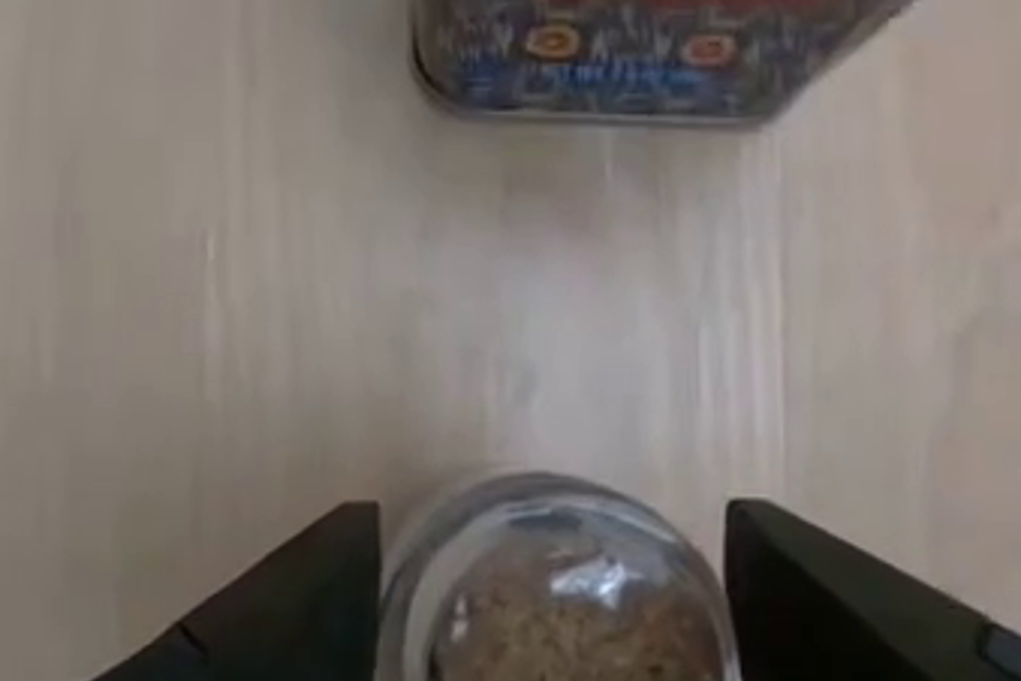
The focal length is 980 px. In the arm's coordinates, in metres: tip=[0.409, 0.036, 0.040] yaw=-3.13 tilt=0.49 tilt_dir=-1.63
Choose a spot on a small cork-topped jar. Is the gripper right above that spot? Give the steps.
Small cork-topped jar: pixel (558, 655)
Going straight down, the gripper lands at: (552, 535)
Error right in the picture ≈ -0.001 m
Error up in the picture ≈ -0.011 m
Picture right, in the arm's axes = (cos(yaw), sin(yaw)) = (cos(-3.13), sin(-3.13)) = (-1.000, -0.012)
Picture up, in the arm's axes = (-sin(yaw), cos(yaw)) = (0.012, -1.000)
Move = error right * picture right + error up * picture up = -0.001 * (-1.000, -0.012) + (-0.011) * (0.012, -1.000) = (0.001, 0.011) m
Goal = tip + move = (0.409, 0.036) + (0.001, 0.011) = (0.410, 0.047) m
Length of the move = sqrt(0.001^2 + 0.011^2) = 0.011 m
Lined up (within 0.02 m)? 0.011 < 0.02, so yes
